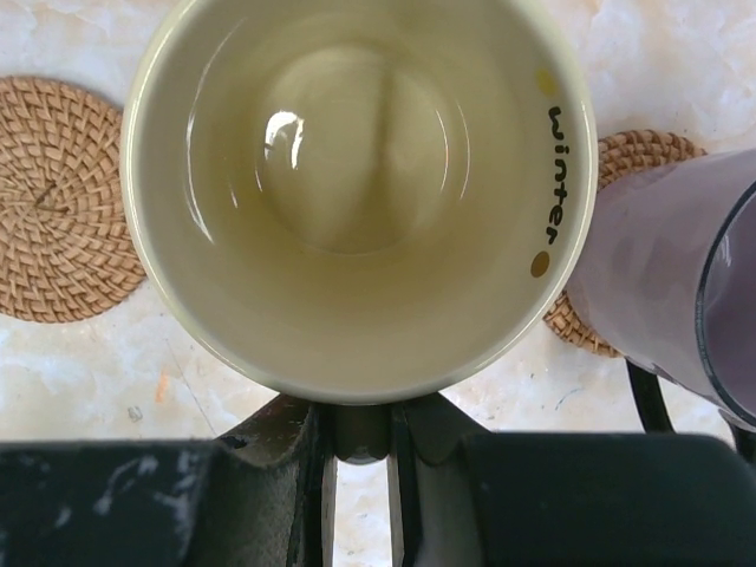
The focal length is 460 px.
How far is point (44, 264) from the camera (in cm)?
19.0
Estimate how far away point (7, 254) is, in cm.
18.8
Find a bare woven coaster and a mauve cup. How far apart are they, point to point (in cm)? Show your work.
Bare woven coaster: at (69, 262), depth: about 19.1 cm
Mauve cup: at (663, 282), depth: about 14.1 cm
Gap in the image plane: about 21.7 cm
Depth gap = 19.1 - 14.1 = 5.0 cm
Straight-line distance = sqrt(gap in the image plane^2 + depth gap^2) = sqrt(21.7^2 + 5.0^2) = 22.3 cm
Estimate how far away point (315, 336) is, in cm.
10.7
